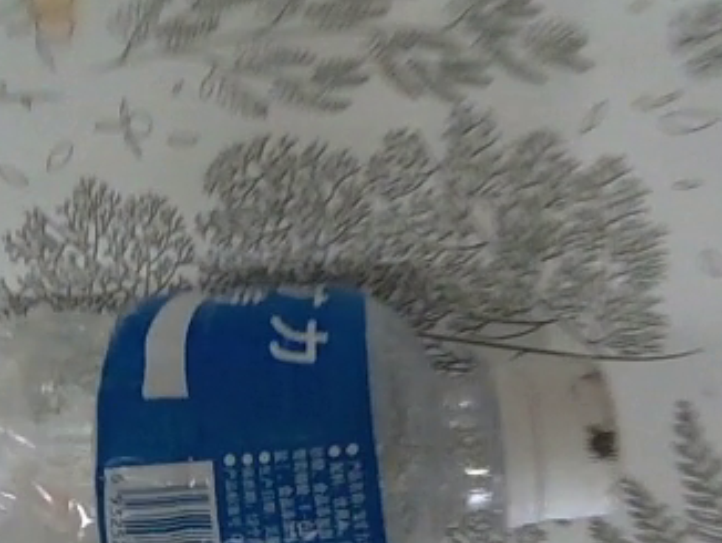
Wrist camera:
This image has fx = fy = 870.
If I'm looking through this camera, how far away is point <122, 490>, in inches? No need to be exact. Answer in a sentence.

Measured from the camera, point <122, 490> is 5 in away.

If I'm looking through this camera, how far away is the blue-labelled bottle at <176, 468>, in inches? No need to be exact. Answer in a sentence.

Measured from the camera, the blue-labelled bottle at <176, 468> is 5 in away.

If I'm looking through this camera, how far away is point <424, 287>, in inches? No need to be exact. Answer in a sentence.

Measured from the camera, point <424, 287> is 8 in away.

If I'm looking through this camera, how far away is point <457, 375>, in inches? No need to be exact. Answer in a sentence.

Measured from the camera, point <457, 375> is 8 in away.

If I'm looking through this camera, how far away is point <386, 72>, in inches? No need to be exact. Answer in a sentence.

Measured from the camera, point <386, 72> is 8 in away.

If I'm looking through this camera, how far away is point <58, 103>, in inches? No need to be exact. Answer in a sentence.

Measured from the camera, point <58, 103> is 8 in away.

